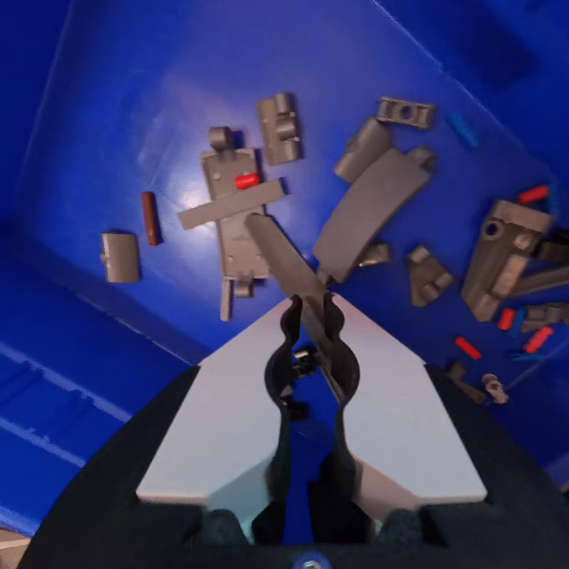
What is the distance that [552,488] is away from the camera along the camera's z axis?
0.055m

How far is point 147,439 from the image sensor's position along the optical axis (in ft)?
0.237

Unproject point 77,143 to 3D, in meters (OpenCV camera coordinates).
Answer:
(-0.092, -0.060, 0.175)

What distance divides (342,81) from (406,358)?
0.376ft

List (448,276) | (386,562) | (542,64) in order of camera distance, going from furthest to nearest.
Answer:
(448,276) > (542,64) > (386,562)

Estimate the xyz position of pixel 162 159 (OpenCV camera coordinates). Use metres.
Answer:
(-0.053, -0.053, 0.170)

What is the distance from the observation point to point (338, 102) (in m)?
0.151

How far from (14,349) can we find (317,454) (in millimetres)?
161

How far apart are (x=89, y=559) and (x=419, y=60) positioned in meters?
0.176

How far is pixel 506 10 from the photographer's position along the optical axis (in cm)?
9.7

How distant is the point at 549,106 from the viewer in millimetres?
112

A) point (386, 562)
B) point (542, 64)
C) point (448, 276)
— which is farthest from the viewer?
point (448, 276)

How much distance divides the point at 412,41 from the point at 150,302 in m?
0.165

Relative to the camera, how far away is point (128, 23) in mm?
158

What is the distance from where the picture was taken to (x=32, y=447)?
0.130 meters

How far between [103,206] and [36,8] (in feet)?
0.228

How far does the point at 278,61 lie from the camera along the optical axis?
151mm

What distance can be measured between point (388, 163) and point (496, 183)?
4.8 centimetres

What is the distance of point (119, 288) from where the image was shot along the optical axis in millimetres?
193

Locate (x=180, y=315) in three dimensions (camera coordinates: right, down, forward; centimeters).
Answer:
(-5.6, 1.9, 19.3)

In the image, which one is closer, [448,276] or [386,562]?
[386,562]
